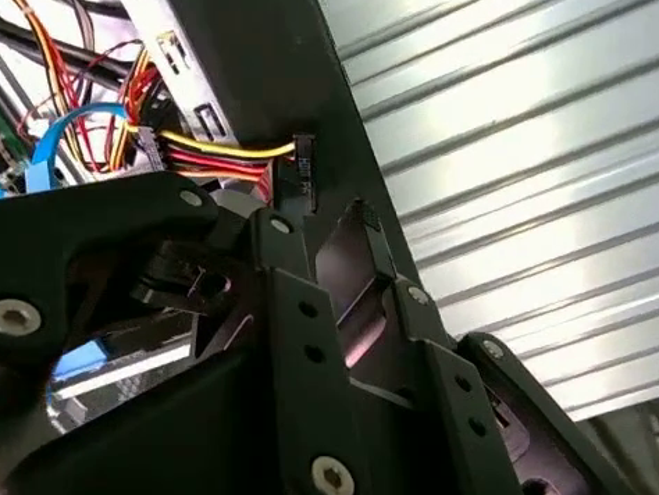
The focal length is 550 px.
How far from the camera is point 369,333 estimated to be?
0.124 meters

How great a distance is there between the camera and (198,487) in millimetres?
63

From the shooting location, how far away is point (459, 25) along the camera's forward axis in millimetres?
319

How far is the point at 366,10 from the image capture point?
310mm

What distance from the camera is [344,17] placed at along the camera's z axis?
310mm

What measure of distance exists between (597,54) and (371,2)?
138 mm

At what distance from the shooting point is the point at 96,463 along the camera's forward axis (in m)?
0.059

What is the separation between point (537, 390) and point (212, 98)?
0.375ft

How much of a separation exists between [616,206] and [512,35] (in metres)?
0.146

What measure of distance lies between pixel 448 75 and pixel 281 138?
7.93 inches

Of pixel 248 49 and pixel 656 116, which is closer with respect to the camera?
pixel 248 49

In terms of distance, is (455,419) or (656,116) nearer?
(455,419)

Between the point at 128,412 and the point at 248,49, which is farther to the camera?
the point at 248,49

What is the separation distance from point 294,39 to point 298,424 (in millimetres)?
113

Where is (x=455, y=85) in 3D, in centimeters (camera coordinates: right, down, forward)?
(7.5, -9.7, 33.7)

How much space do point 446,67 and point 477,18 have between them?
0.099ft

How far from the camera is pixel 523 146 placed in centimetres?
36.2

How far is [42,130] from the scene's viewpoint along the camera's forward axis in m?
0.302

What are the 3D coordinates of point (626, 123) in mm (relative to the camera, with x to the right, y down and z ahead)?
(185, -78, 359)

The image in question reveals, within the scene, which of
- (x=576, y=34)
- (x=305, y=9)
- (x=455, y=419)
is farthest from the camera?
(x=576, y=34)

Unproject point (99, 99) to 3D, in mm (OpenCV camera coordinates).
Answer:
(-124, -80, 288)

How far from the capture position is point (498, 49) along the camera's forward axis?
1.077 ft

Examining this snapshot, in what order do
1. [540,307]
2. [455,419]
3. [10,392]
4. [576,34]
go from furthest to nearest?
[540,307] → [576,34] → [455,419] → [10,392]
